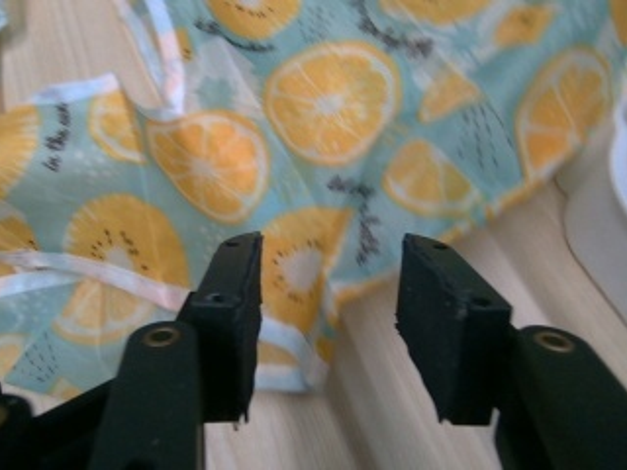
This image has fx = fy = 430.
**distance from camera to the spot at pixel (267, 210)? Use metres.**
Approx. 0.156 m.

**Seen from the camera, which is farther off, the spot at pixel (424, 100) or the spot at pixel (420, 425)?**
The spot at pixel (424, 100).

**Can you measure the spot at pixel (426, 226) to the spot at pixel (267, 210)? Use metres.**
Approx. 0.057 m.

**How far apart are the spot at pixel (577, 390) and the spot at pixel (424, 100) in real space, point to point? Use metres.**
Approx. 0.131 m.

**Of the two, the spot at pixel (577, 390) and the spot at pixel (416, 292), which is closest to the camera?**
The spot at pixel (577, 390).

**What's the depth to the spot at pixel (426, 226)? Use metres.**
Approx. 0.154 m.

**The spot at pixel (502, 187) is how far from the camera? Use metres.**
Approx. 0.157 m.

